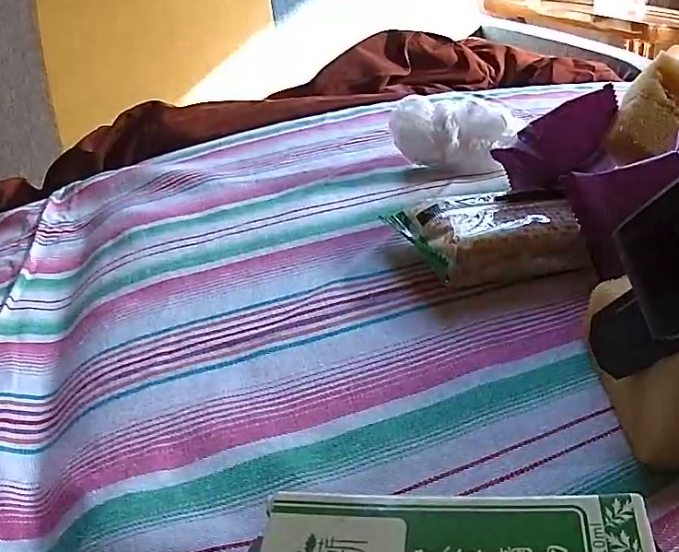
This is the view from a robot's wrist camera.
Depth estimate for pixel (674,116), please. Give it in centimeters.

20.2

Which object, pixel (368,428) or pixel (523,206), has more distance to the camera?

pixel (523,206)

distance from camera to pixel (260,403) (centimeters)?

16.8

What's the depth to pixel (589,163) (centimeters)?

22.8

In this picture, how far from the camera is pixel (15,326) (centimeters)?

24.4

